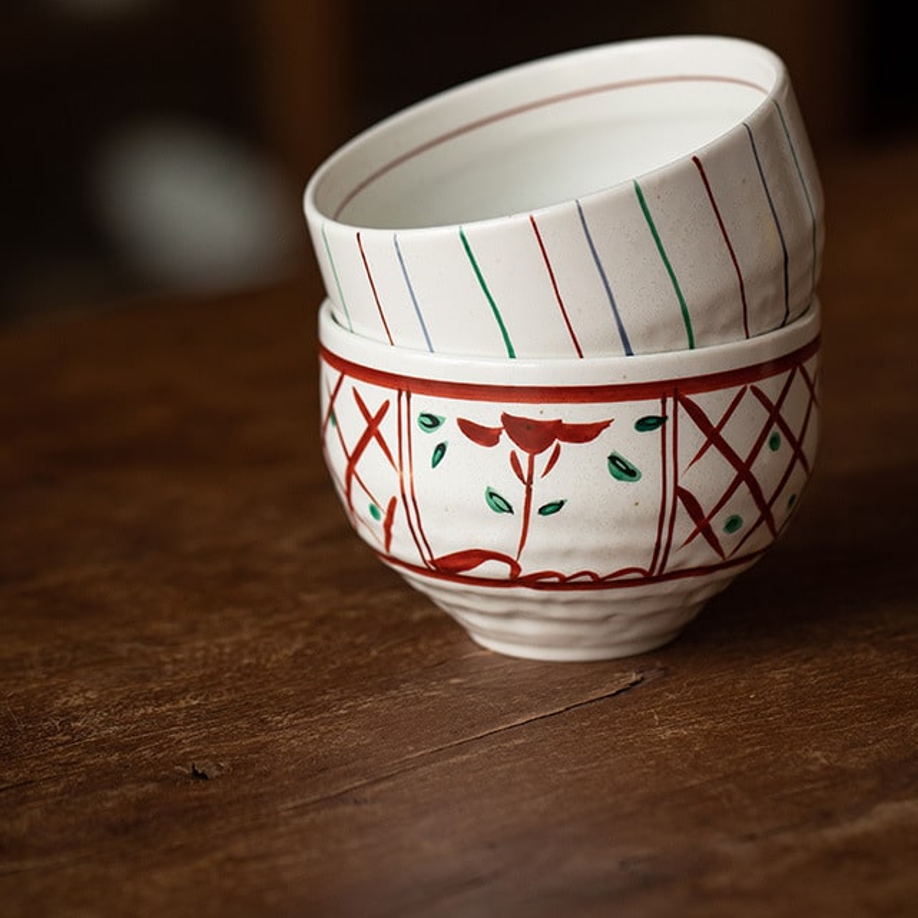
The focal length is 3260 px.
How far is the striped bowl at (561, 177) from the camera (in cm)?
71.8
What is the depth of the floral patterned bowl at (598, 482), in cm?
73.6
